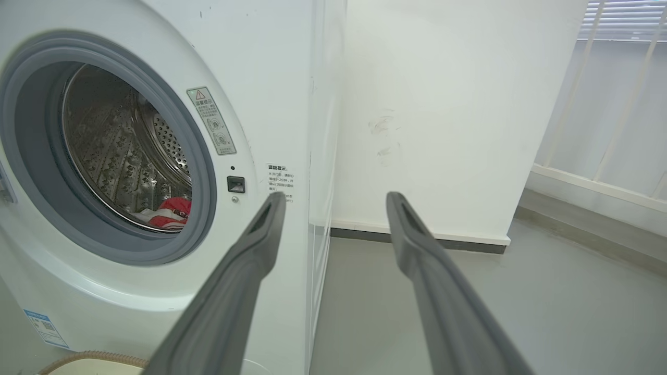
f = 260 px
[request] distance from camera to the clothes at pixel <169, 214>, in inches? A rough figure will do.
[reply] 24 in
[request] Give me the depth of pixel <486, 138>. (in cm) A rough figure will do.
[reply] 85 cm
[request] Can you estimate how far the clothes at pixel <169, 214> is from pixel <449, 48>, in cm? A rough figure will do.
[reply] 91 cm
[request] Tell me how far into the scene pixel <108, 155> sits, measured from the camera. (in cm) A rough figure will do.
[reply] 63 cm
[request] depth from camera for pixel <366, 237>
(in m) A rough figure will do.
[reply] 1.04 m
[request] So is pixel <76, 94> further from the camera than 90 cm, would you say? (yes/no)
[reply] no
